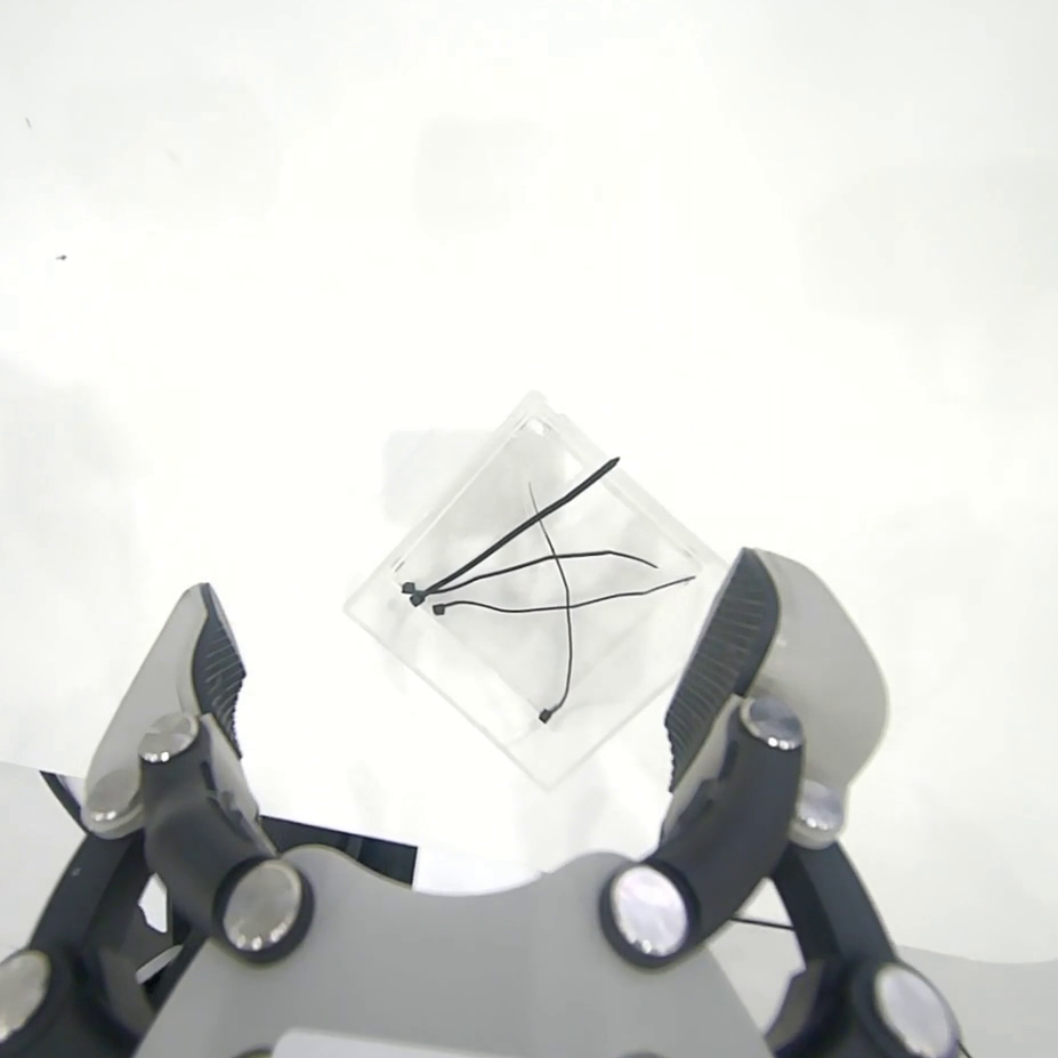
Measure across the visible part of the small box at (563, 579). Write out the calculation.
Actual size ~ 11.6 cm
Opposite edges: (453, 704), (642, 491)
Apparent size = sqrt((642 - 453)**2 + (704 - 491)**2) = 285 px
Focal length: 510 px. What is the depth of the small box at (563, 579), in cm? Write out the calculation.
Depth = focal length * actual size / apparent size = 510 * 11.6 / 285 = 20.8 cm
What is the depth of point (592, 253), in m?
0.176
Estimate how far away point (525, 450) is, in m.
0.192
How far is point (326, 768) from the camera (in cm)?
23.3
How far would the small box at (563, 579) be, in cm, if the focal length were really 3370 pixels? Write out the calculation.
Depth = focal length * actual size / apparent size = 3370 * 11.6 / 285 = 137.2 cm
